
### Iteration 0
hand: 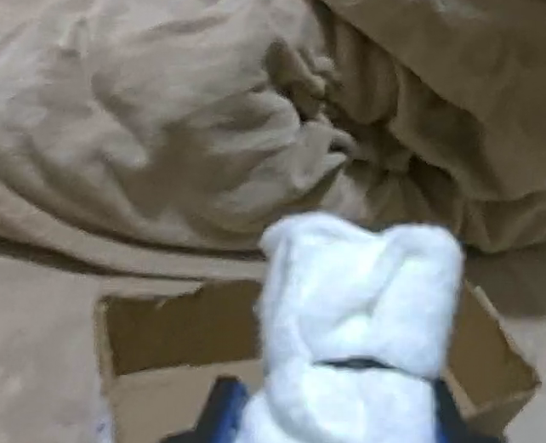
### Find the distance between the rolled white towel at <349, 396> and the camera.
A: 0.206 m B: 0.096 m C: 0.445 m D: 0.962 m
B


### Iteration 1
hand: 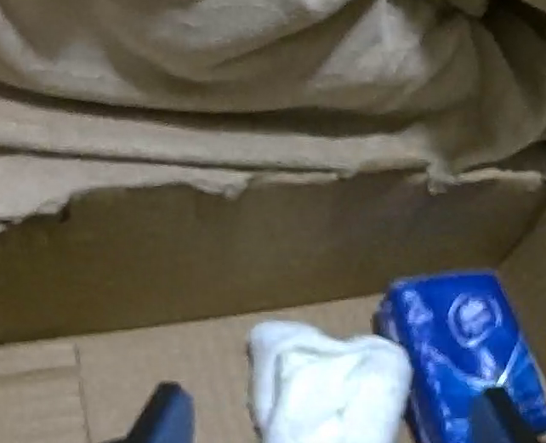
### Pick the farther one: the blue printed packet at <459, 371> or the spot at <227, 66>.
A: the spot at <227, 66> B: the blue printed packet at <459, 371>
A


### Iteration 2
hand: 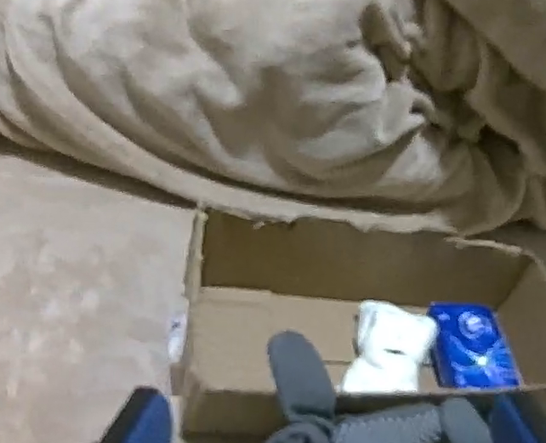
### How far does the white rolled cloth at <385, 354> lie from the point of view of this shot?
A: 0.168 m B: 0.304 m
B

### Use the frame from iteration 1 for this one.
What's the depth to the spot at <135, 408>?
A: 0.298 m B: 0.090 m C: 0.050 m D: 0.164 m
D


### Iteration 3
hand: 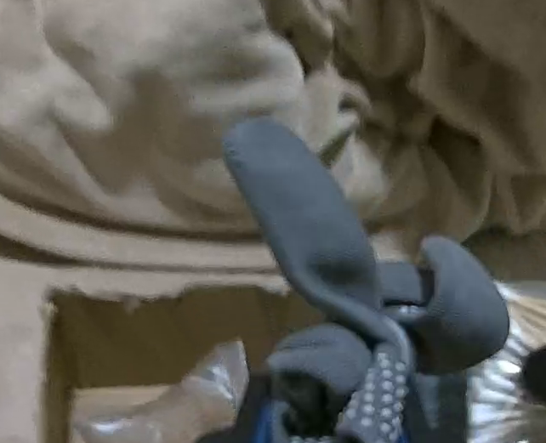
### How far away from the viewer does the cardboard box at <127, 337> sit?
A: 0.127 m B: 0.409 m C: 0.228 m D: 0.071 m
C

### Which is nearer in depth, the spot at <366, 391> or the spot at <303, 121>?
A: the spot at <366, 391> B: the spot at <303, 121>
A

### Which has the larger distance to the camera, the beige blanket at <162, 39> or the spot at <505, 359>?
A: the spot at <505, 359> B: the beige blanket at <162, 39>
B

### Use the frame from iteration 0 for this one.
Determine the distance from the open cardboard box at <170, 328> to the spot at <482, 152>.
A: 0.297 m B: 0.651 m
A

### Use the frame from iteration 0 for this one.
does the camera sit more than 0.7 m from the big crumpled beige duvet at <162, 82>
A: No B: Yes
A

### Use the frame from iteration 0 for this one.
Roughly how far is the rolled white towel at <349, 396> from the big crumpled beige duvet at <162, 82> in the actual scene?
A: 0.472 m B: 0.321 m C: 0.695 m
B

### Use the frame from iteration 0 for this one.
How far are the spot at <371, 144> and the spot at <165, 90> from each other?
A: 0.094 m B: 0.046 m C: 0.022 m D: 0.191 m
D

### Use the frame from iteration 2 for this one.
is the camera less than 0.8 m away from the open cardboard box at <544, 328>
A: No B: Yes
B

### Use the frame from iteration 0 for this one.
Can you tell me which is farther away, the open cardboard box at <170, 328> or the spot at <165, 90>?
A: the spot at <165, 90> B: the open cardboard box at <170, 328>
A

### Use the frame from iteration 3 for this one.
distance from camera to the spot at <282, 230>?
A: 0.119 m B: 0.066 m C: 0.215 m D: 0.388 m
A

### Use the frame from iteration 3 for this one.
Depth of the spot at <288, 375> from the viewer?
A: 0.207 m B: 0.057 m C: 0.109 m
C

